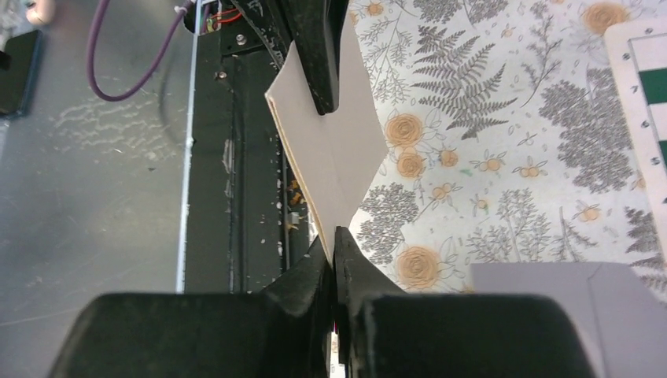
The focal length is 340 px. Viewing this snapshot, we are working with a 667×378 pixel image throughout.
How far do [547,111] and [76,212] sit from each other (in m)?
0.584

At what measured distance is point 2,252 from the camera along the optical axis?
465 millimetres

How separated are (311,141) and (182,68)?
0.435 m

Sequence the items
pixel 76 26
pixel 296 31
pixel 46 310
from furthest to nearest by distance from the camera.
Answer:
pixel 76 26
pixel 46 310
pixel 296 31

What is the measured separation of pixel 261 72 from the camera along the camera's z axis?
44.3cm

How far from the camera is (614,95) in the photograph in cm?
32.9

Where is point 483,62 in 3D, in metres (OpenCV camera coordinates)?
(0.162, -0.143, 0.372)

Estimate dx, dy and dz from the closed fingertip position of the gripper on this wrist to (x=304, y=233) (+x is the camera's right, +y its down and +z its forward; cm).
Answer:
(-3.5, 2.6, 22.7)

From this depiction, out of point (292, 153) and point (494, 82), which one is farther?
point (494, 82)

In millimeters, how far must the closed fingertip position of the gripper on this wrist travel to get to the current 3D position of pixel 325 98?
58

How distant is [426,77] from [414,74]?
0.59 inches

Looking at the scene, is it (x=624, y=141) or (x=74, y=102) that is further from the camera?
(x=74, y=102)

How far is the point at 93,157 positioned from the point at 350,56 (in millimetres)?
458

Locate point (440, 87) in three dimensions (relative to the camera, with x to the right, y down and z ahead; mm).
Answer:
(116, -117, 377)

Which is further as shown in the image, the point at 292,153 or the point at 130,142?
the point at 130,142

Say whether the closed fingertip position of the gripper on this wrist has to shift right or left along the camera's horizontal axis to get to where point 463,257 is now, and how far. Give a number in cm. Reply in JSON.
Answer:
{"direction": "right", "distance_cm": 12.2}

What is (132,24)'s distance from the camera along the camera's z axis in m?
0.537

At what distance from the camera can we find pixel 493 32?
380 millimetres

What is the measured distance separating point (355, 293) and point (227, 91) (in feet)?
1.393

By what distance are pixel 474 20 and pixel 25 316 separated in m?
0.657

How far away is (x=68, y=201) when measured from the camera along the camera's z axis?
0.461 metres

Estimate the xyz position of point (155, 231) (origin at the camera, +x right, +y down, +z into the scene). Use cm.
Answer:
(-22.1, 4.8, 41.3)

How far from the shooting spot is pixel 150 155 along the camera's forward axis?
1.468ft

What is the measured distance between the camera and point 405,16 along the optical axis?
1.361 feet

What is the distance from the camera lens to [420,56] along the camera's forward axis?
0.394m

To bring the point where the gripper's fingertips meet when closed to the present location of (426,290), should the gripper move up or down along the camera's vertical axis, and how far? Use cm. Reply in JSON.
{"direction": "down", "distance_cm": 7.4}

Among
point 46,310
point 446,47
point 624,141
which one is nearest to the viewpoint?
point 624,141
